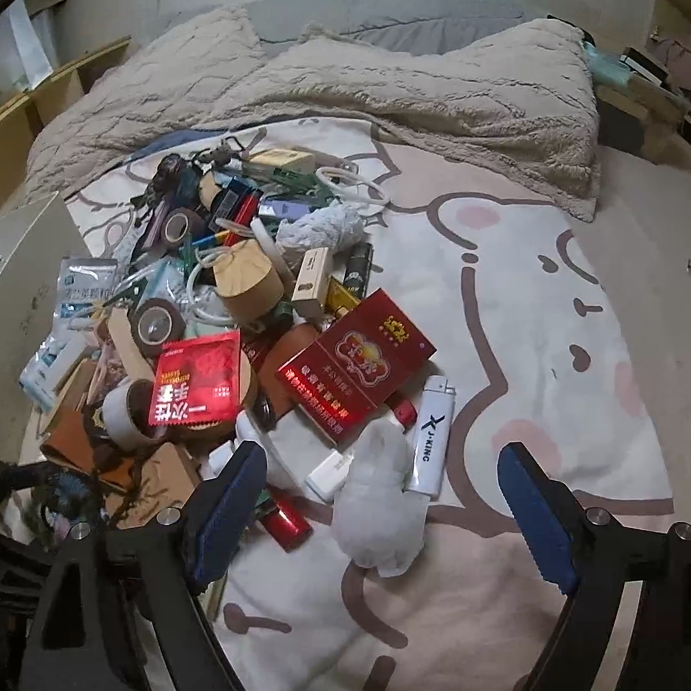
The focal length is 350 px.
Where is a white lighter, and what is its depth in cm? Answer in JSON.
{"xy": [430, 439], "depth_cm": 19.2}
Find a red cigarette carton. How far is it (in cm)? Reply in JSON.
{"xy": [358, 361], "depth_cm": 19.4}
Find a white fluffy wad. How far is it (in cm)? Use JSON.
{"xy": [381, 506], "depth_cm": 14.9}
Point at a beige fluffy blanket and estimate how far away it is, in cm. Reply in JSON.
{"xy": [354, 85], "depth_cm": 35.5}
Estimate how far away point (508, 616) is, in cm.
13.8
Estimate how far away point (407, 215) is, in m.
0.301
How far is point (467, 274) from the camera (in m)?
0.261
